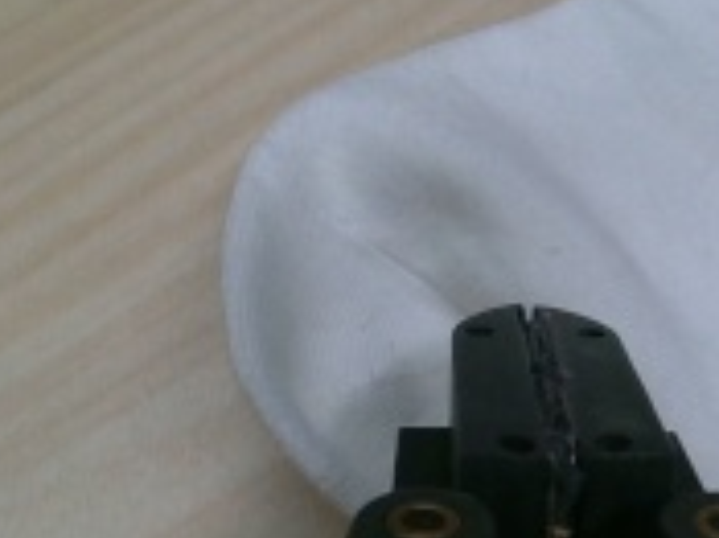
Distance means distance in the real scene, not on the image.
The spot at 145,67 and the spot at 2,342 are 48 millimeters apart.
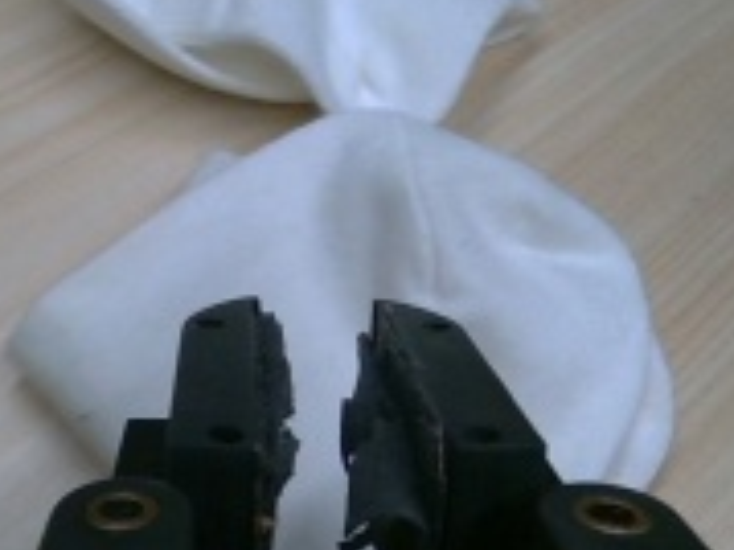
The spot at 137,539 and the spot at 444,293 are 88 millimeters apart.
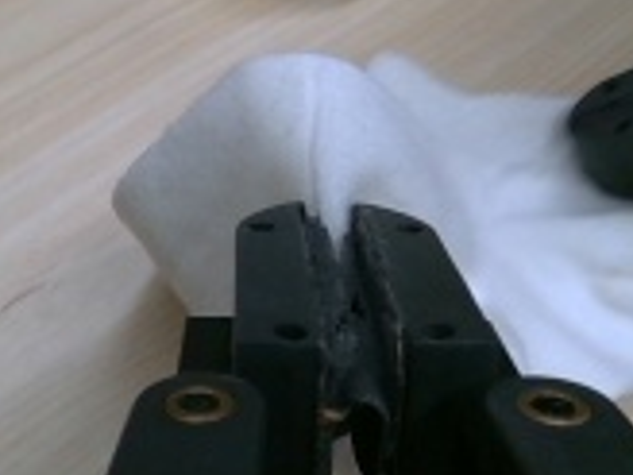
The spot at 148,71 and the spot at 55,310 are 63 millimeters apart.
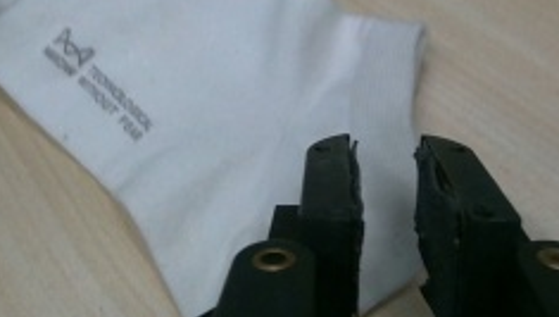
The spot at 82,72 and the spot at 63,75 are 6 millimeters apart.
